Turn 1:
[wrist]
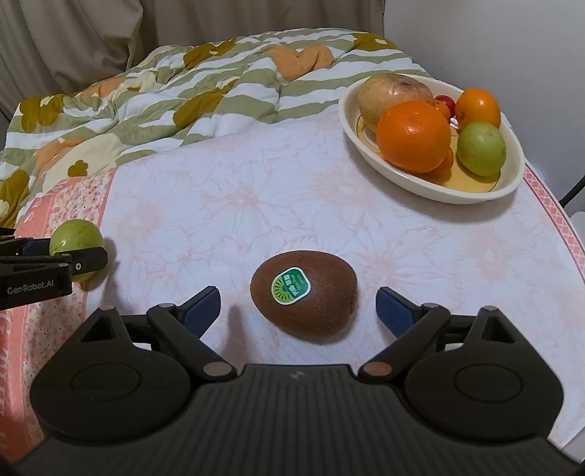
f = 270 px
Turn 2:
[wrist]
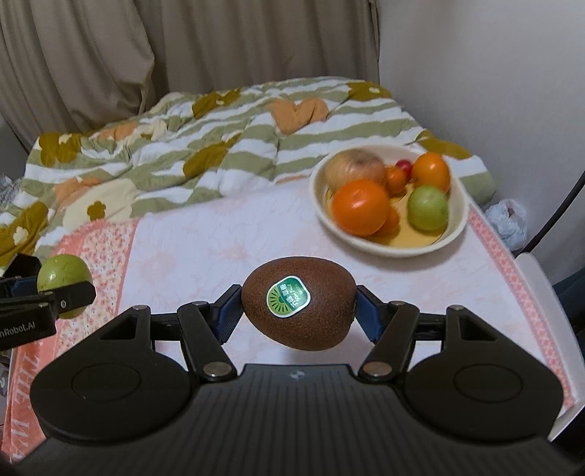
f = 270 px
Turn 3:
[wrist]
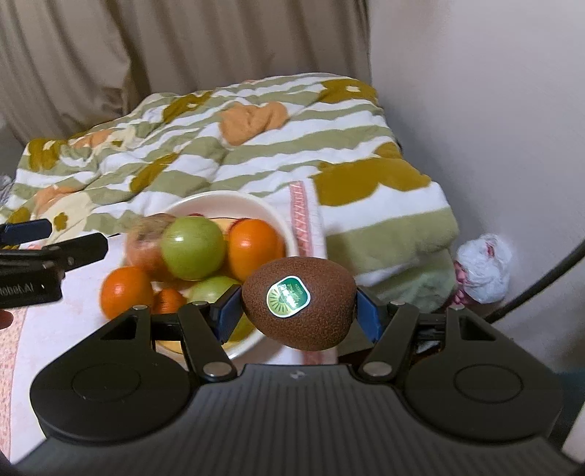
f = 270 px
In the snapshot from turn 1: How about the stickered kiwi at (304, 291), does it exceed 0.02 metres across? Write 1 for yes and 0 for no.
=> 1
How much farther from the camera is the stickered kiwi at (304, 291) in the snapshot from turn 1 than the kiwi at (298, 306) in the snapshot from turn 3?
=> 0.024 metres.
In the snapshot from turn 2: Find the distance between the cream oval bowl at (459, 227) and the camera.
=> Around 0.262 metres.
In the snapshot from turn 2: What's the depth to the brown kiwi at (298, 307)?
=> Around 0.115 metres.
